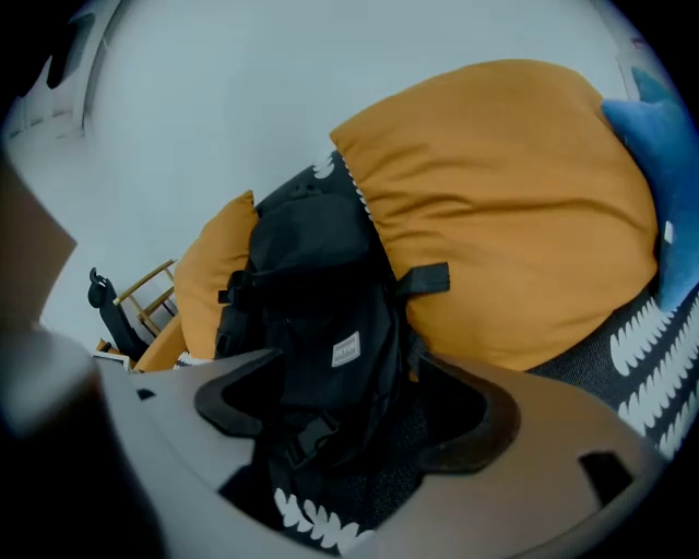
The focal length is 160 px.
Input: Range to the point at (298, 173)?
(A) 72 centimeters
(B) 34 centimeters
(C) 16 centimeters
(D) 151 centimeters
Output: B
Input: How far away does the backpack at pixel (318, 285) sit from the point where this was shot?
(A) 68 centimeters
(B) 24 centimeters
(C) 14 centimeters
(D) 40 centimeters
Output: B
Input: Distance, the point at (340, 259) to the backpack at pixel (318, 285)?
(A) 2 centimeters
(B) 11 centimeters
(C) 5 centimeters
(D) 1 centimeter
Output: C
Input: For the point at (366, 139) and the point at (199, 307), which is farther from the camera?
(A) the point at (199, 307)
(B) the point at (366, 139)
Output: A
Input: What's the z-distance of the point at (332, 182) from the camera?
(A) 28 centimeters
(B) 13 centimeters
(C) 6 centimeters
(D) 60 centimeters
Output: A
Input: ok so the point at (393, 143) and the point at (426, 146), which one is further away from the camera in this shot
(A) the point at (426, 146)
(B) the point at (393, 143)
Output: B
Input: Not the pixel distance, the real one: how far is the point at (426, 146) from the point at (199, 307)?
(A) 35 centimeters
(B) 14 centimeters
(C) 56 centimeters
(D) 22 centimeters
Output: C
